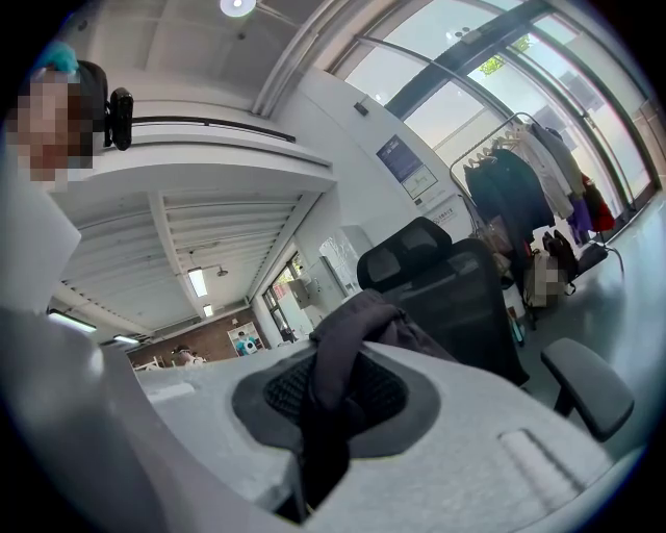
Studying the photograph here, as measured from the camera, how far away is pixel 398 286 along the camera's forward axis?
0.573 metres

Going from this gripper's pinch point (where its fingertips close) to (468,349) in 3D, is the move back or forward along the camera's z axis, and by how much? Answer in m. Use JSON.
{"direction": "forward", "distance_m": 0.276}

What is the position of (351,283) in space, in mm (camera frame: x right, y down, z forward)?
(166, 238, 1707)

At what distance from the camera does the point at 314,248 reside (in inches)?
100.30

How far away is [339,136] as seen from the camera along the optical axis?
5.954 feet

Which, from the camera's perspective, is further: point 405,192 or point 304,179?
point 304,179

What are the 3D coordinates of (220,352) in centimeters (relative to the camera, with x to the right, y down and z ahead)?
(-382.7, 299.3, 411.4)

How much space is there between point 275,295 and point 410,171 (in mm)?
4609

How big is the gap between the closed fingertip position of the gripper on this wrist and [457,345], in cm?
55.4

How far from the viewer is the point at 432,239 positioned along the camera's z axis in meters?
0.477

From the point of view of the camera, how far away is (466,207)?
3.700 ft

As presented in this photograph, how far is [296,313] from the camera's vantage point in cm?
384.0

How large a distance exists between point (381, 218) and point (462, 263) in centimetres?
136.5

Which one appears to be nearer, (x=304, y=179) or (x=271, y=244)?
(x=304, y=179)

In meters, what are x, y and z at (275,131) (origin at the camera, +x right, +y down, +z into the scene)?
(-0.983, -2.108, 2.040)

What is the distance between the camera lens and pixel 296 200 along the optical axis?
94.64 inches

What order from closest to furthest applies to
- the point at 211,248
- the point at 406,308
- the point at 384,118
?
the point at 406,308
the point at 384,118
the point at 211,248

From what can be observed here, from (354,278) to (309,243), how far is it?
1.234m

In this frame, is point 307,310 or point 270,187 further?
point 307,310

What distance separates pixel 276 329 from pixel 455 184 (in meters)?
5.651

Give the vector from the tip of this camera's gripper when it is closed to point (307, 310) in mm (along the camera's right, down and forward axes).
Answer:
(-422, 683, 2192)

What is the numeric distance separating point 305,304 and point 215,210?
1690 millimetres

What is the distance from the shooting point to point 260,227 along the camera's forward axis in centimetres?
253.3

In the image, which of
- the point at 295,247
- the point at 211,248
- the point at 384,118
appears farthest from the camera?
the point at 295,247

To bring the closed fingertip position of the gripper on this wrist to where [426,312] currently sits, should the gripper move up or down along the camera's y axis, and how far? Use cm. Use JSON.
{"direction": "down", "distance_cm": 12.5}

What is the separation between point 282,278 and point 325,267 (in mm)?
2683

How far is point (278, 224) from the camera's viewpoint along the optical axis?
8.993 ft
